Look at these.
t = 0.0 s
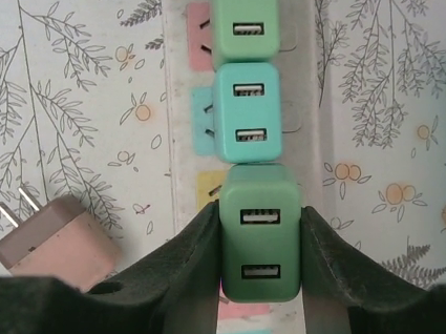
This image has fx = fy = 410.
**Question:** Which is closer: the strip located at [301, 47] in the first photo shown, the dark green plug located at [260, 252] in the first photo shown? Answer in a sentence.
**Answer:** Between the strip located at [301, 47] in the first photo shown and the dark green plug located at [260, 252] in the first photo shown, the one closer to the camera is the dark green plug.

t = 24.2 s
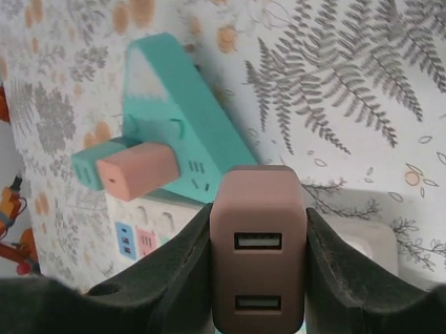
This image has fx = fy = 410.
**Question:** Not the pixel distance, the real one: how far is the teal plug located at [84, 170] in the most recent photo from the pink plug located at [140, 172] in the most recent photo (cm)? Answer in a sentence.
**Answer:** In the real scene, the teal plug located at [84, 170] in the most recent photo and the pink plug located at [140, 172] in the most recent photo are separated by 5.9 centimetres, point to point.

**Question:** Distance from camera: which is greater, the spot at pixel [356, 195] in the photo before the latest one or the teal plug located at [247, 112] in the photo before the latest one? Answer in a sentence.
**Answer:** Out of the spot at pixel [356, 195] in the photo before the latest one and the teal plug located at [247, 112] in the photo before the latest one, the one further from the camera is the spot at pixel [356, 195] in the photo before the latest one.

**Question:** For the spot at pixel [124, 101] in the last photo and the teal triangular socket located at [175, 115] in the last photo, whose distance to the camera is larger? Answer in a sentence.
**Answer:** Looking at the spot at pixel [124, 101] in the last photo and the teal triangular socket located at [175, 115] in the last photo, the one further back is the spot at pixel [124, 101] in the last photo.

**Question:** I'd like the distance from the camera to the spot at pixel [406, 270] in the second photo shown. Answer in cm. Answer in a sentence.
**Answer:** The range from the camera to the spot at pixel [406, 270] in the second photo shown is 21.5 centimetres.

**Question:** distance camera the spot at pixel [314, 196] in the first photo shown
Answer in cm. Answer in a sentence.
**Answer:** The spot at pixel [314, 196] in the first photo shown is at a depth of 21.6 centimetres.

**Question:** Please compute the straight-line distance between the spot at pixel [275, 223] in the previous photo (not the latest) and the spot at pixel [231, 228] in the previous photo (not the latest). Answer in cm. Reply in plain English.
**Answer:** Straight-line distance, the spot at pixel [275, 223] in the previous photo (not the latest) to the spot at pixel [231, 228] in the previous photo (not the latest): 1.4 centimetres.

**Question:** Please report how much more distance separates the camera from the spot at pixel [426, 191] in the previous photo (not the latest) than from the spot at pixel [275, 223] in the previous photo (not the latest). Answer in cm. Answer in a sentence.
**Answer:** How much farther the spot at pixel [426, 191] in the previous photo (not the latest) is than the spot at pixel [275, 223] in the previous photo (not the latest) from the camera: 11.8 centimetres.

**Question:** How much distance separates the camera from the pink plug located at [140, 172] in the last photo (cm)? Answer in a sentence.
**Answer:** The estimated depth of the pink plug located at [140, 172] in the last photo from the camera is 28.8 centimetres.

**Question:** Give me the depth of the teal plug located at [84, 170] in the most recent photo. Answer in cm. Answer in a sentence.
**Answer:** Seen from the camera, the teal plug located at [84, 170] in the most recent photo lies at a depth of 32.3 centimetres.

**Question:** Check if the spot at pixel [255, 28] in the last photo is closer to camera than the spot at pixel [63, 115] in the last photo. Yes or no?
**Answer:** yes

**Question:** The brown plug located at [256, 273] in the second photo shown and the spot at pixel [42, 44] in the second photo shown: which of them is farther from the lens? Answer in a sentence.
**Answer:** Comparing how far the brown plug located at [256, 273] in the second photo shown and the spot at pixel [42, 44] in the second photo shown are from the camera, the farther is the spot at pixel [42, 44] in the second photo shown.

